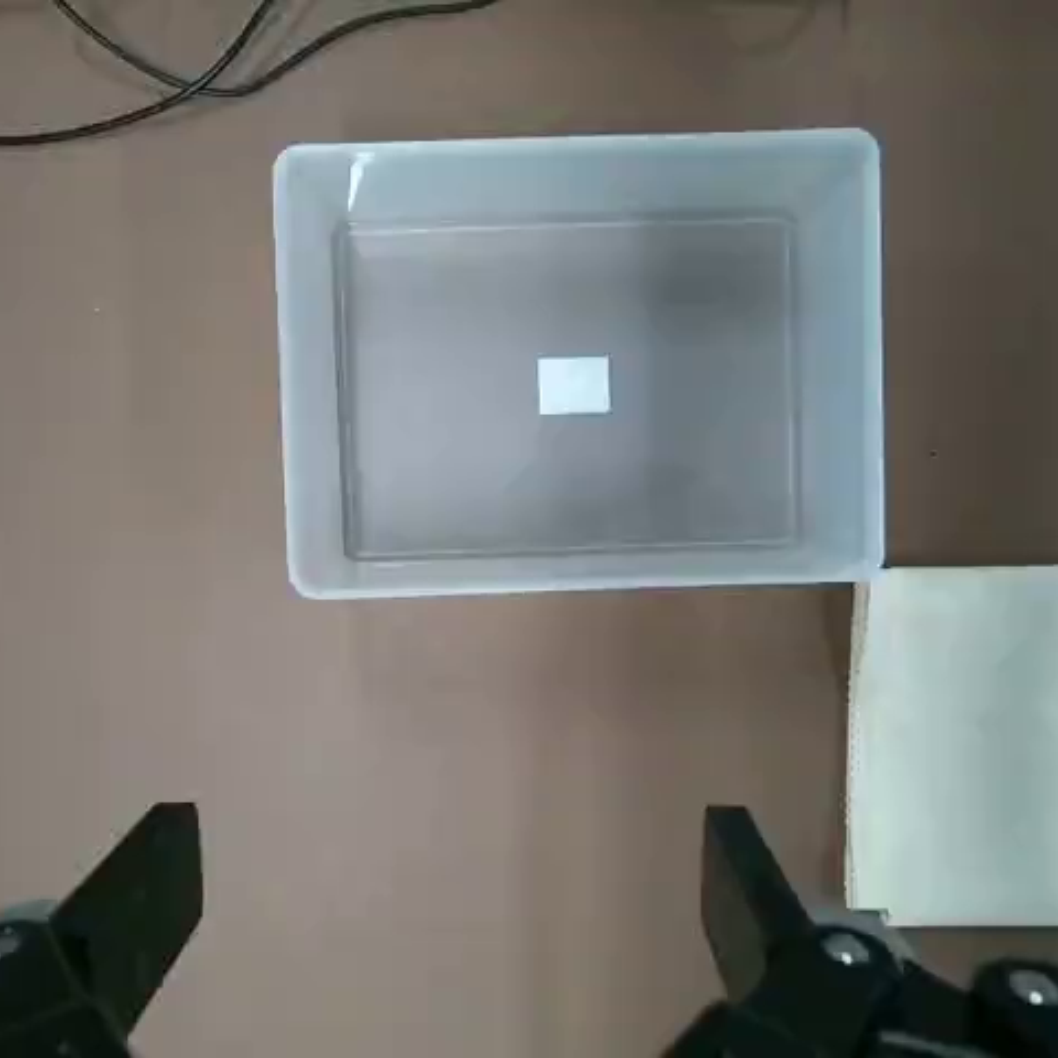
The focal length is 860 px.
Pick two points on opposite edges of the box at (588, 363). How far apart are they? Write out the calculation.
True size ~ 32.4 cm
Edges: (279, 373), (881, 354)
Size in the image = sqrt((881 - 279)**2 + (373 - 354)**2) = 602 px
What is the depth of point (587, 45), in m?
0.545
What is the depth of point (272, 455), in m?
0.560
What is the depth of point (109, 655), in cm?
56.6
